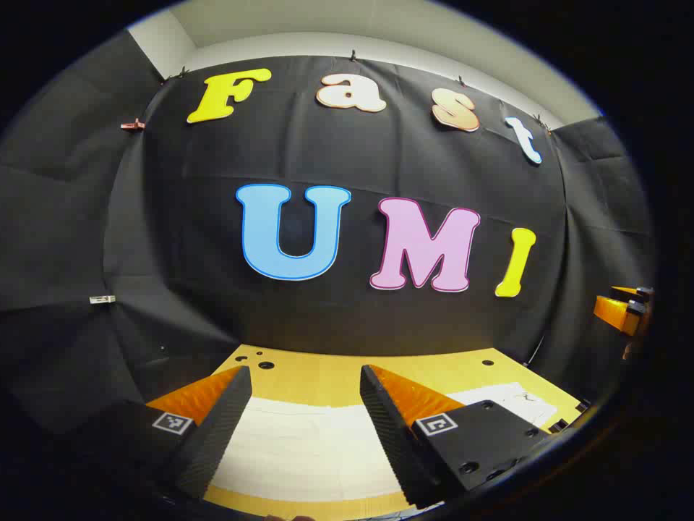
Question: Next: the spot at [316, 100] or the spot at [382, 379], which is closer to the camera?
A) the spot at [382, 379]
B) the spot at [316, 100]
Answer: A) the spot at [382, 379]

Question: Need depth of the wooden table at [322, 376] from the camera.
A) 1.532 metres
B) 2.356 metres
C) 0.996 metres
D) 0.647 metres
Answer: D) 0.647 metres

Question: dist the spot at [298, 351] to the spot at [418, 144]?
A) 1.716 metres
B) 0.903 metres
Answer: B) 0.903 metres

